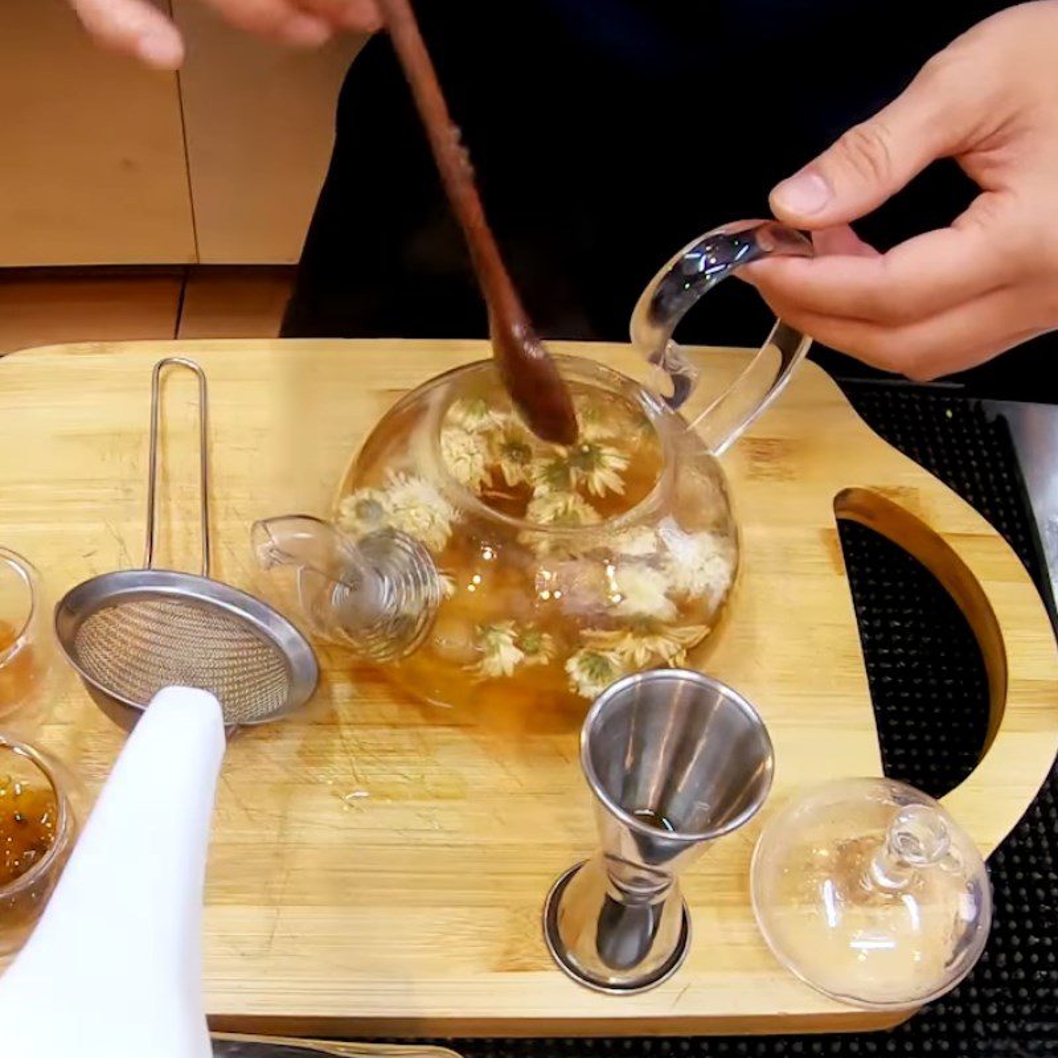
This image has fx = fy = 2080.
(1) How broad is the teapot lid at column 870, row 893? Report lengths in inches. No need to be exact. Use a full sentence.
Solution: The teapot lid at column 870, row 893 has a width of 3 inches.
(2) Give your best guess for how wide the teapot handle at column 679, row 303 is. Report lengths in inches. No need to be exact. Use a full sentence.
Solution: To grasp the teapot handle at column 679, row 303, the gripper must open about 2 inches.
(3) Need depth of the stainless steel jigger at column 652, row 820 from the camera. Report lengths in inches. No need to be exact. Use a full sentence.
Solution: Measured from the camera, the stainless steel jigger at column 652, row 820 is 23 inches away.
(4) The strainer mesh screen at column 181, row 655 — depth? Report lengths in inches. No need to be exact. Use a full sentence.
Solution: The distance between the lens and the strainer mesh screen at column 181, row 655 is 25 inches.
(5) What's the camera's distance to the metal mesh strainer at column 183, row 622? Report lengths in inches. No need to be exact. Use a full sentence.
Solution: From the viewpoint of this photo, the metal mesh strainer at column 183, row 622 is 24 inches away.
